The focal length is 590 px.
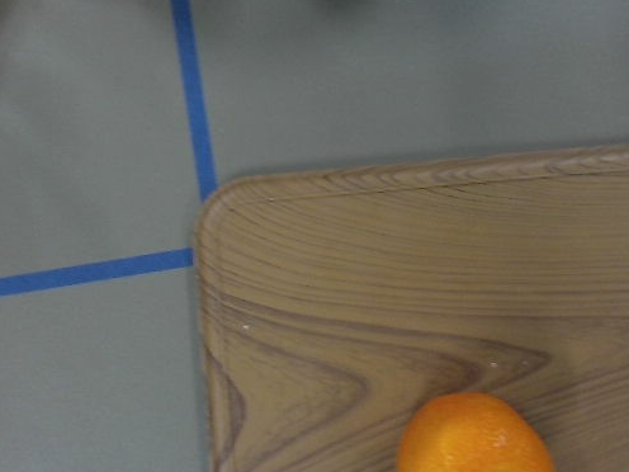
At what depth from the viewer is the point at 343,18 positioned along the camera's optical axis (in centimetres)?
31.7

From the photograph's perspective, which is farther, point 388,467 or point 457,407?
point 388,467

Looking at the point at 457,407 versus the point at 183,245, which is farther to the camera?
the point at 183,245

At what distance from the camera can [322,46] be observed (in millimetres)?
317

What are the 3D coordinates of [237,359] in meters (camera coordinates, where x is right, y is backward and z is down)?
(-0.040, -0.313, 0.065)

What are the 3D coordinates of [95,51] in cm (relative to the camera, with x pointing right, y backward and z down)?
(-11.7, -31.4, -9.9)

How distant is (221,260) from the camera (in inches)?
12.24

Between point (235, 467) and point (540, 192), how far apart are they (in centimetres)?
21.8

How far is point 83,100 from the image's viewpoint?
1.030 ft

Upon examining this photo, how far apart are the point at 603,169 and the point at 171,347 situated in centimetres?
25.0

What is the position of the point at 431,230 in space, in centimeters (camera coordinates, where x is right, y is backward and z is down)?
(6.2, -31.4, -0.3)

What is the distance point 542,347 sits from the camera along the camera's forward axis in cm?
31.8

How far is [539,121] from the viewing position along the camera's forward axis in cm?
32.1

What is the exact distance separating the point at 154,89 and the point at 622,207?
0.850ft

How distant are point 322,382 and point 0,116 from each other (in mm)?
222

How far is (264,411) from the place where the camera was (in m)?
0.314

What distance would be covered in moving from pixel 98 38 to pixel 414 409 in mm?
260

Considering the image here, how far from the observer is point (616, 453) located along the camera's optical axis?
1.052 ft

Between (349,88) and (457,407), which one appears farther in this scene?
(349,88)

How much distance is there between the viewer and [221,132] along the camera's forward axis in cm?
31.6

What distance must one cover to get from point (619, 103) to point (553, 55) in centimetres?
4.5
